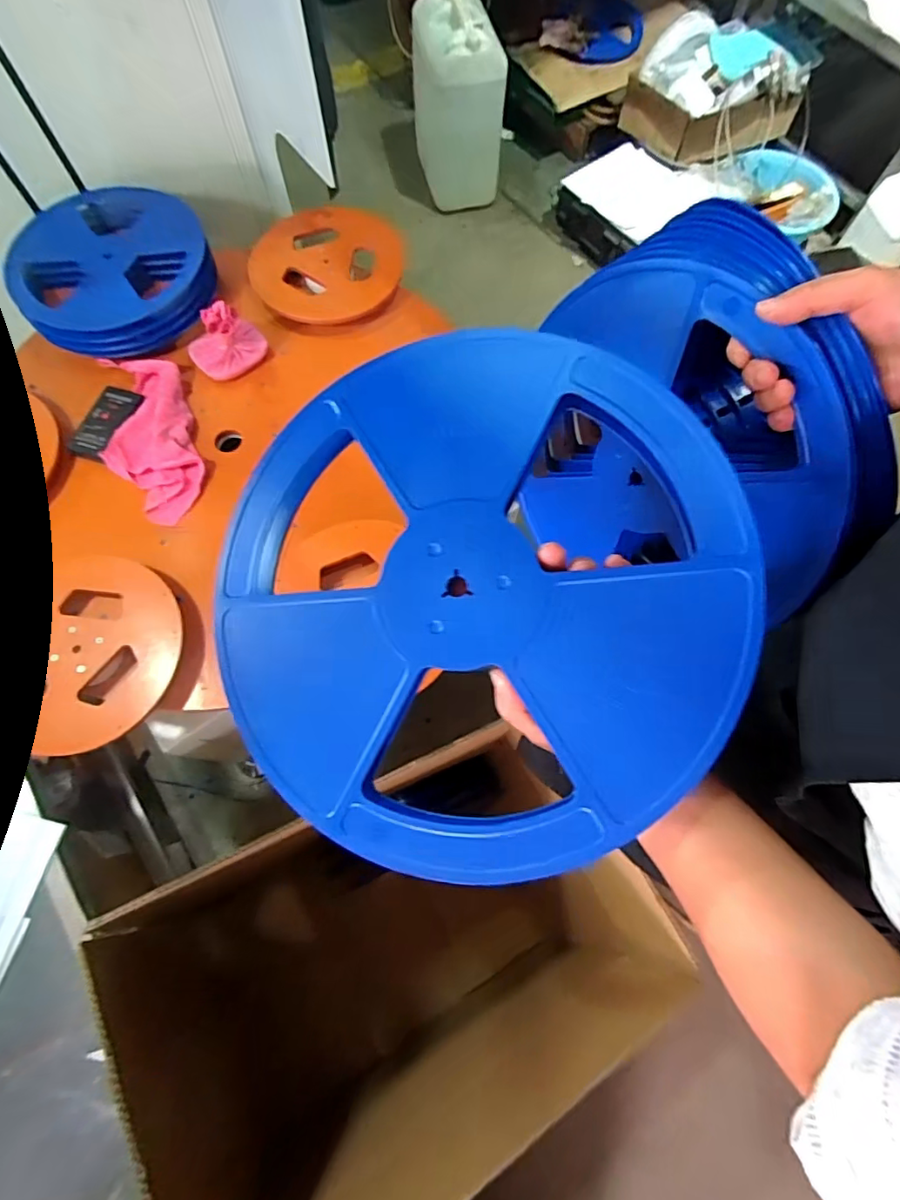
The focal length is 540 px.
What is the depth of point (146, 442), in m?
0.863
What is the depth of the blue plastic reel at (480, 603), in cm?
32.5
